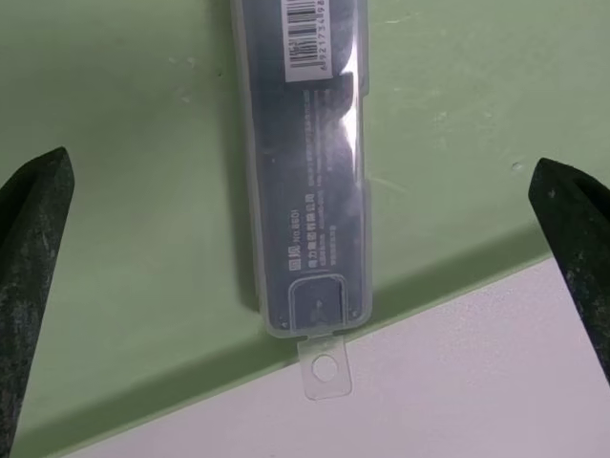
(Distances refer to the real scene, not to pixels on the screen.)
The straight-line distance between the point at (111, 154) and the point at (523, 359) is 17.5 cm.
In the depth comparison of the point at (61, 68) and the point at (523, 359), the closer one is the point at (61, 68).
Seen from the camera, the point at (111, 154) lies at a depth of 17.9 cm.
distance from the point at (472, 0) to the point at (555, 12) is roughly 2.9 cm
